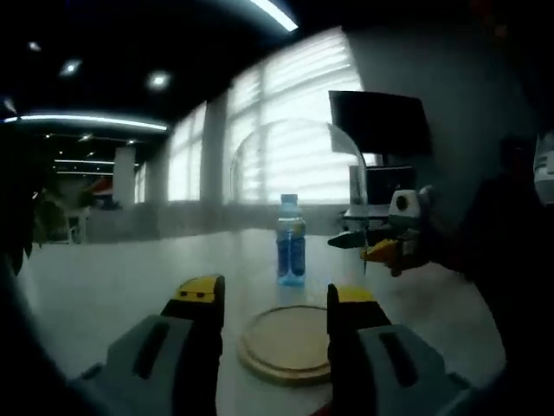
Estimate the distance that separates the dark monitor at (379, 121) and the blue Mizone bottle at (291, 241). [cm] 88.2 cm
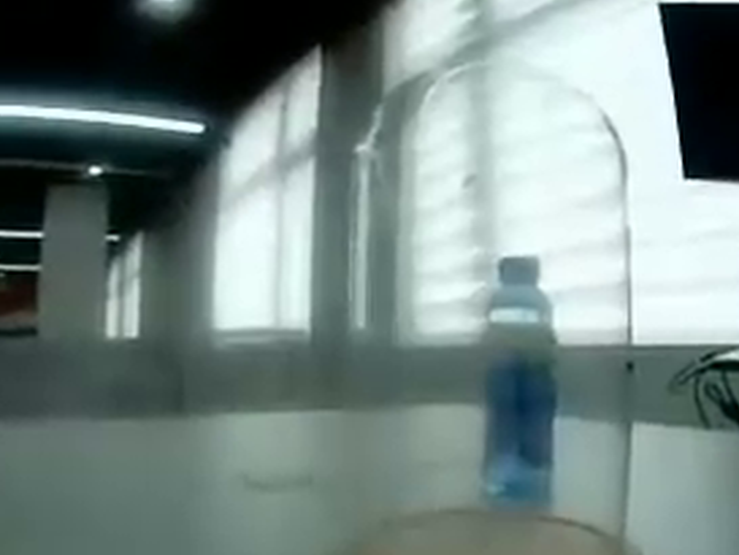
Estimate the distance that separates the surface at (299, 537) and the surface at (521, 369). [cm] 22.0 cm
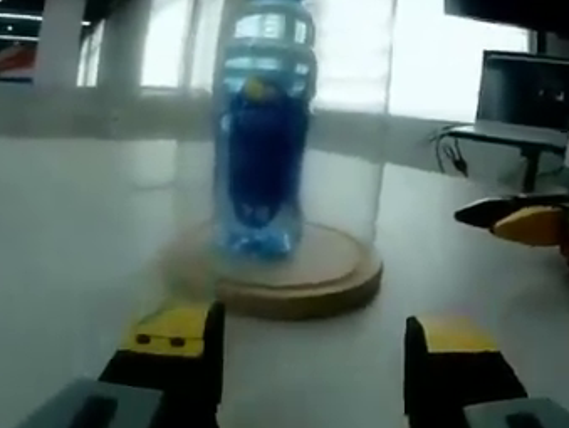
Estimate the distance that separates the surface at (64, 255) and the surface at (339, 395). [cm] 23.3 cm
